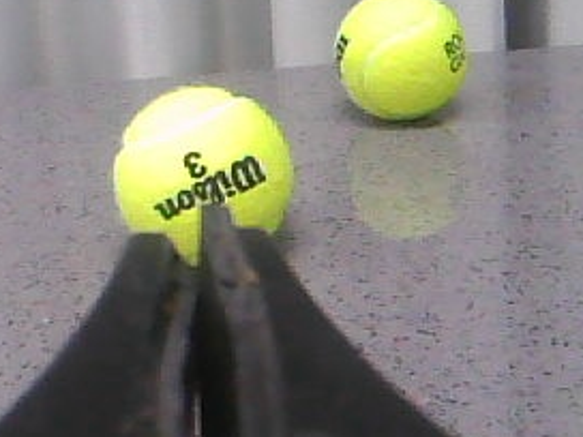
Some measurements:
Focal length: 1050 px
The 3D distance between the surface at (x=37, y=35) and the surface at (x=168, y=206) comes to 34.4cm.
Looking through the camera, the surface at (x=466, y=245) is about 40.9cm away.
The estimated depth of the surface at (x=500, y=142) from the camera is 50.8cm.
In the real scene, the surface at (x=466, y=245) and the surface at (x=500, y=142) are separated by 11.4cm, point to point.
Between the surface at (x=391, y=63) and the surface at (x=22, y=243), the nearer to the camera turns out to be the surface at (x=22, y=243).
Of the surface at (x=344, y=166) and the surface at (x=37, y=35), the one sitting further away is the surface at (x=37, y=35).
A straight line from the surface at (x=391, y=63) to the surface at (x=22, y=243) would be 20.0cm long.
The distance from the camera to the surface at (x=168, y=206) is 37.3cm.
